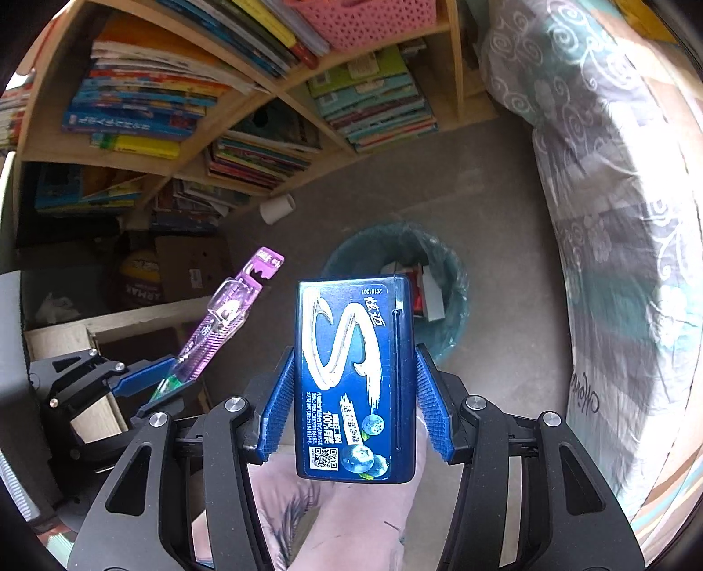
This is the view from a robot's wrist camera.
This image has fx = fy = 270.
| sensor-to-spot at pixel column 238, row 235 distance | 846 mm. |
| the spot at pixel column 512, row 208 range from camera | 578 mm. |
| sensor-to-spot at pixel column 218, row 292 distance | 189 mm. |
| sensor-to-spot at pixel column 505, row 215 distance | 586 mm. |
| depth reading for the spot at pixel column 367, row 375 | 105 mm. |
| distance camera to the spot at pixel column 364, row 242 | 453 mm. |
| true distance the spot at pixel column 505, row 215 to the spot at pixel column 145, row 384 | 733 mm. |
